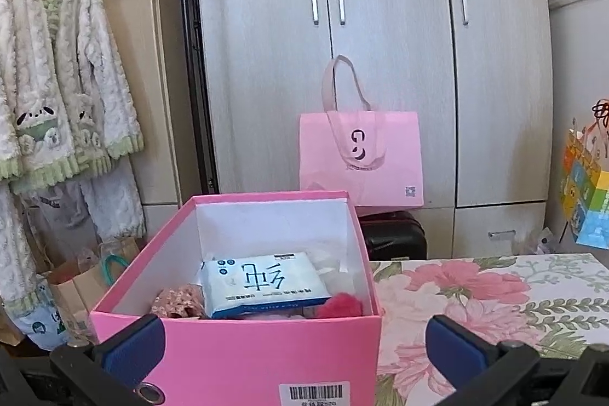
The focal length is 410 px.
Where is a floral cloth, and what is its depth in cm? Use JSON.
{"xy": [504, 302], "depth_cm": 43.3}
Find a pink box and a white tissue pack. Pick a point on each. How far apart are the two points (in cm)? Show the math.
Pink box: at (231, 362), depth ≈ 26.6 cm
White tissue pack: at (263, 285), depth ≈ 39.5 cm
Offset across the image ≈ 3.7 cm
Depth offset = 39.5 - 26.6 = 12.9 cm
Distance = √(offset across the image² + depth offset²) = √(3.7² + 12.9²) = 13.4 cm
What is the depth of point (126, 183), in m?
1.248
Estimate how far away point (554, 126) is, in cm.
109.5
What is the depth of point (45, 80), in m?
0.835
